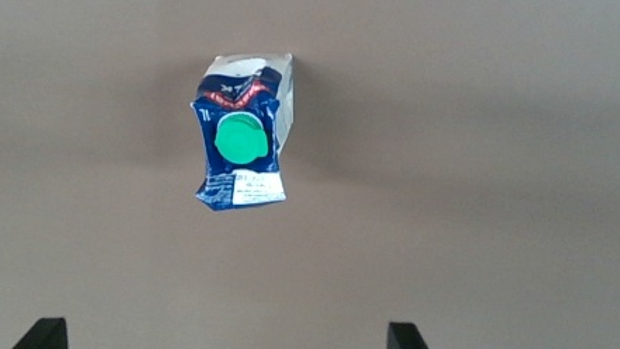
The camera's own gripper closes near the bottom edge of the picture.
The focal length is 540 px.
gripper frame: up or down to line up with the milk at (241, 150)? up
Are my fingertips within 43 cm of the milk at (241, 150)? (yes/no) yes
